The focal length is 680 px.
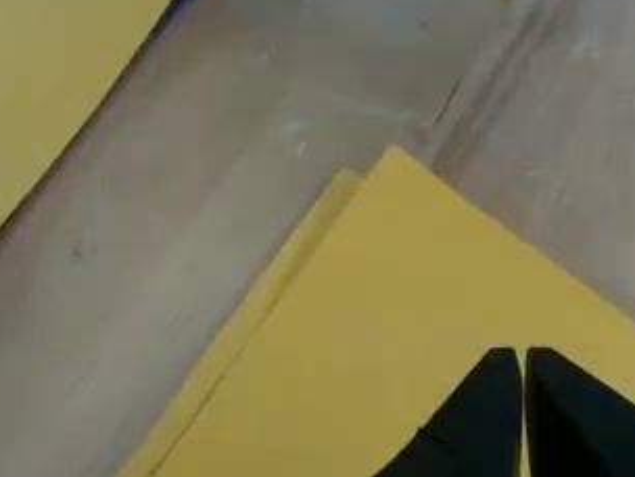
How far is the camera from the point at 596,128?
237mm

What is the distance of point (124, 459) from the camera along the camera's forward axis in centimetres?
16.7

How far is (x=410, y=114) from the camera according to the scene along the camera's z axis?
223mm

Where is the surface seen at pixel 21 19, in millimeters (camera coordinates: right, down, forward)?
(-81, -61, 208)

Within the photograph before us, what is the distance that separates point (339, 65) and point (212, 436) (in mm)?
123

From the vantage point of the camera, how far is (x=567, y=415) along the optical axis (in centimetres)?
7.3

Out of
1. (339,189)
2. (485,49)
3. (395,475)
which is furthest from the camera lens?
(485,49)

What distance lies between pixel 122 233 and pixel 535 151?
0.134 m

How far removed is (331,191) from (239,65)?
0.050 m

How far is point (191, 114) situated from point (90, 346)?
2.86 inches

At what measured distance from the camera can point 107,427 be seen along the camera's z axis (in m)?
0.169

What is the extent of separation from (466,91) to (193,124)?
0.303 feet

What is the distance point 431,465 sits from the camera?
6.4 cm

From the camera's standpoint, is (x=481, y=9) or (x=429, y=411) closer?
(x=429, y=411)

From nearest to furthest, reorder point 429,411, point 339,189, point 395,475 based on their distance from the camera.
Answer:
point 395,475
point 429,411
point 339,189

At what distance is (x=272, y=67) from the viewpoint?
221 mm

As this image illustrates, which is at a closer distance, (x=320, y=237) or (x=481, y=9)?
(x=320, y=237)

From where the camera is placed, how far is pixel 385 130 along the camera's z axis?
0.219 meters

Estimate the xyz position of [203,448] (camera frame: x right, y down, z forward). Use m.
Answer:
(-0.027, 0.051, 0.168)

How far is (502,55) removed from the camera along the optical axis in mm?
242

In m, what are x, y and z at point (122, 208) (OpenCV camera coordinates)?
(-0.051, -0.008, 0.193)

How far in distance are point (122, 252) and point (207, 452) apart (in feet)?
0.187

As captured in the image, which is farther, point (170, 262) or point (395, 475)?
point (170, 262)
